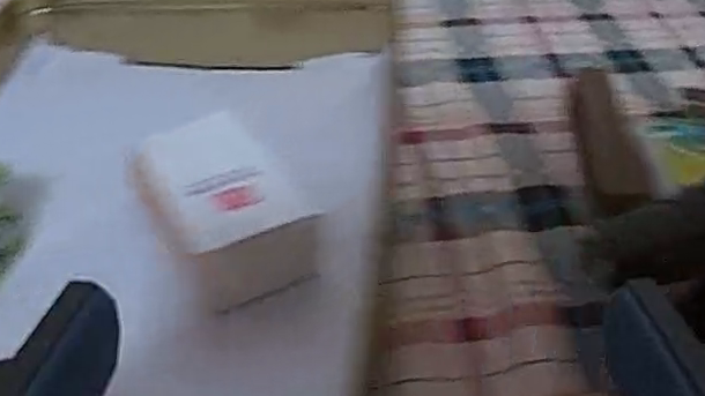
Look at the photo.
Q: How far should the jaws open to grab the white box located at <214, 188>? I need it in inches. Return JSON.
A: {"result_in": 1.7}
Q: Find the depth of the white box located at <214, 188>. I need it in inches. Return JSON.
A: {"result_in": 9.0}
